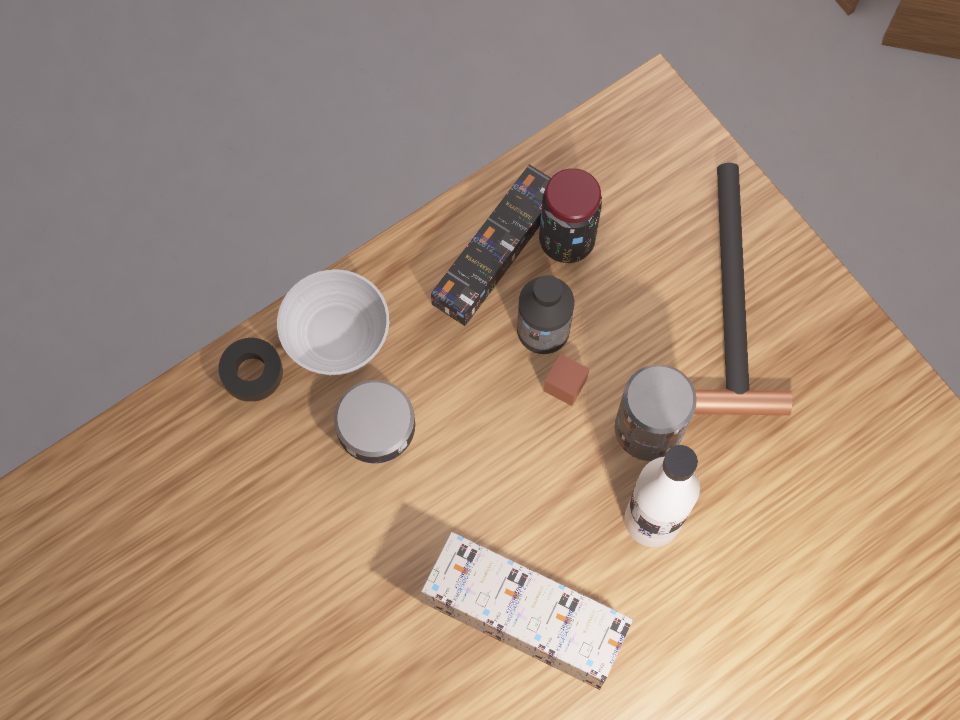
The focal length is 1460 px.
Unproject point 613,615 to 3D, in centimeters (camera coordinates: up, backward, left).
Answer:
(-25.1, -144.0, -13.1)

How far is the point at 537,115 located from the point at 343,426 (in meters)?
1.228

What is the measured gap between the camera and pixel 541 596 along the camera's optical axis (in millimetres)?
1446

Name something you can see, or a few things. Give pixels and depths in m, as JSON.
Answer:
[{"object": "hammer", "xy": [736, 317], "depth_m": 1.592}]

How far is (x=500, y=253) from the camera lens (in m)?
1.606

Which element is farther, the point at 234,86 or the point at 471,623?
the point at 234,86

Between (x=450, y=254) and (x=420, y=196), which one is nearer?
(x=450, y=254)

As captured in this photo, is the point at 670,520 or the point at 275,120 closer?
the point at 670,520

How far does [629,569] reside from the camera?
1526mm

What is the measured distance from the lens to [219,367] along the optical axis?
5.184 ft

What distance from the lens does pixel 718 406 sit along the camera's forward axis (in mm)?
1560

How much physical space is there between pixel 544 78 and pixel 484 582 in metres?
1.414

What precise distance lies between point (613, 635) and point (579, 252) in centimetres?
42.8

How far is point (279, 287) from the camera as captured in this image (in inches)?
99.24

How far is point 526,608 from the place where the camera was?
144.2 centimetres

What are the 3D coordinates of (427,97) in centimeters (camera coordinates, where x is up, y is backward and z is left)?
(47.4, -264.3, 9.5)

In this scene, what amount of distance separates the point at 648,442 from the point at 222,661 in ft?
1.606

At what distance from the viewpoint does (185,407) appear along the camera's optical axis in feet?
5.200
